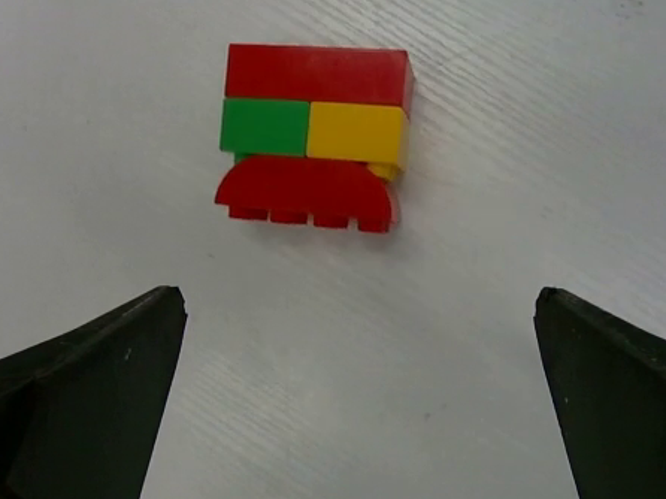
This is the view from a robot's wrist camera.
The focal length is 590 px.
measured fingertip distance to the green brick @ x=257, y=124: 8.5 centimeters
